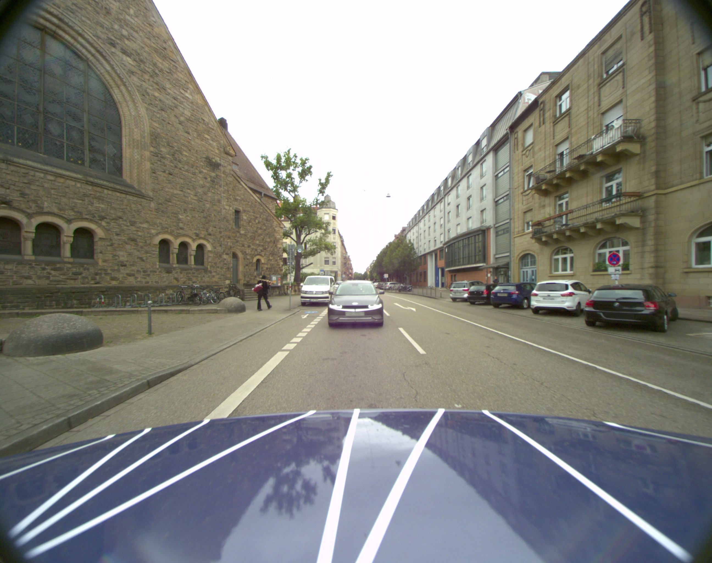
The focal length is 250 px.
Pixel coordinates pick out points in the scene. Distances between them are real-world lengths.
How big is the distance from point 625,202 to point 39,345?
22.2 metres

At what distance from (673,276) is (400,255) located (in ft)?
135

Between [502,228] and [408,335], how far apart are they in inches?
924

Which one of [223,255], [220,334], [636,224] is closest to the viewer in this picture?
[220,334]

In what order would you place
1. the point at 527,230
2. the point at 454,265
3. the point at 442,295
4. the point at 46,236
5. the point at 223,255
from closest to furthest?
1. the point at 46,236
2. the point at 223,255
3. the point at 527,230
4. the point at 442,295
5. the point at 454,265

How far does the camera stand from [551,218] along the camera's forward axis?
16620mm

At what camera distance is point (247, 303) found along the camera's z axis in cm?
1701

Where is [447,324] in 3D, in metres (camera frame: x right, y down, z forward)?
(3.57, 1.60, 9.92)

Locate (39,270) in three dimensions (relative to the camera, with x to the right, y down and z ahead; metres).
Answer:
(-12.78, -0.54, 10.04)

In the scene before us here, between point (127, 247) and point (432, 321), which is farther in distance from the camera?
point (127, 247)

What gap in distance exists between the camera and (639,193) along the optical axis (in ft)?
40.8

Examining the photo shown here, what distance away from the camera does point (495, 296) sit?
14.3m

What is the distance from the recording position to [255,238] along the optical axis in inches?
841

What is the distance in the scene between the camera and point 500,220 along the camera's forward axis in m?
26.1

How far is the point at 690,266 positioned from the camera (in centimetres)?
1095

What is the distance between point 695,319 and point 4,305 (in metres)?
25.7

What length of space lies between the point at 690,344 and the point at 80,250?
22.2m

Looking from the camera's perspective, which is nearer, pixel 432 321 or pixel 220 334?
pixel 220 334

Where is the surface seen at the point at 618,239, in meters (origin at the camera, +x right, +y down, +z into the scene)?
(14.27, -2.43, 13.67)

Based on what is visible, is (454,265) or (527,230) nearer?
(527,230)

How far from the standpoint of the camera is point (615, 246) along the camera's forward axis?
15.5m

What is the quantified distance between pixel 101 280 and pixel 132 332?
667cm

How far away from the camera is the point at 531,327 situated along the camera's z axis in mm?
9555
